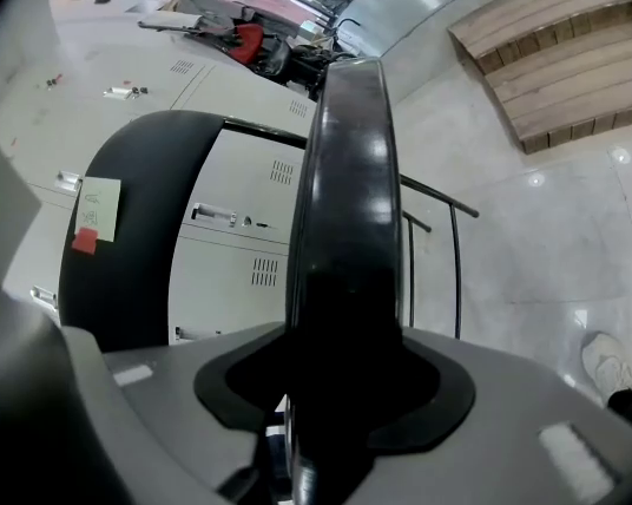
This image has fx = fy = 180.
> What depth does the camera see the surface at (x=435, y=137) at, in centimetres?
Close to 61.4 centimetres.
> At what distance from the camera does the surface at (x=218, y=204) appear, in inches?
Approximately 16.1 inches.
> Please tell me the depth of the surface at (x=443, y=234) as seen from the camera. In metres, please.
Estimated at 0.580 metres.
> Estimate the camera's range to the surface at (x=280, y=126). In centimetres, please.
Close to 49.6 centimetres.
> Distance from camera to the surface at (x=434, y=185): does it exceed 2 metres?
no
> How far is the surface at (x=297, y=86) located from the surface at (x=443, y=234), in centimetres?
About 137.3 centimetres.
